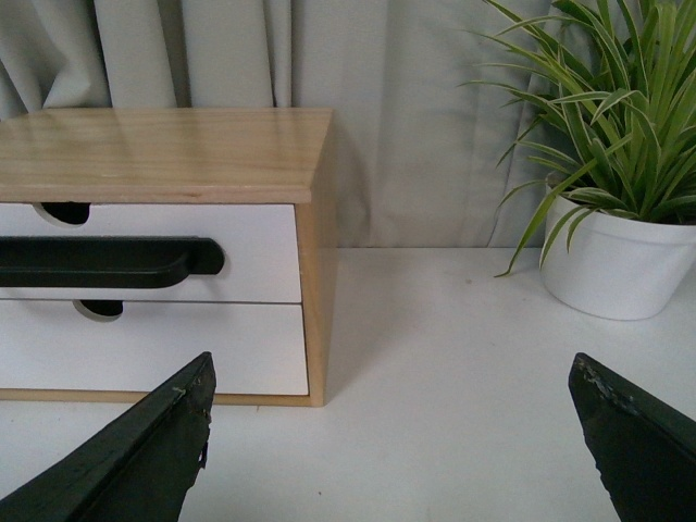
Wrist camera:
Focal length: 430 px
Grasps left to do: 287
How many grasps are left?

There are 287 grasps left to do.

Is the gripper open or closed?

It is open.

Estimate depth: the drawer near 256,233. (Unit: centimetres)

Approx. 29.6 centimeters.

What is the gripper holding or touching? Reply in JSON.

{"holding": null, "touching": null}

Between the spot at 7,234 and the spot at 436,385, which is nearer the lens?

The spot at 7,234.

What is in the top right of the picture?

It is a green leafy plant in a white pot.

